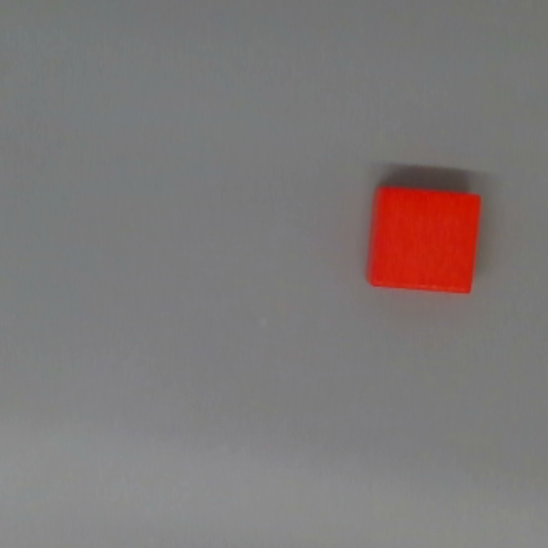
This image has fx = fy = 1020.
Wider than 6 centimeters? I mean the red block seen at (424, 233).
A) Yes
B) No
B

